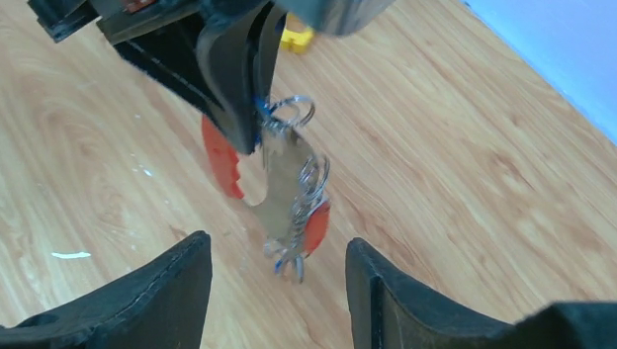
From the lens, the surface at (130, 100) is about 46.8 cm away.
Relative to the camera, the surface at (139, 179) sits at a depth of 42.9 cm.
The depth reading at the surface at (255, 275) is 40.6 cm.
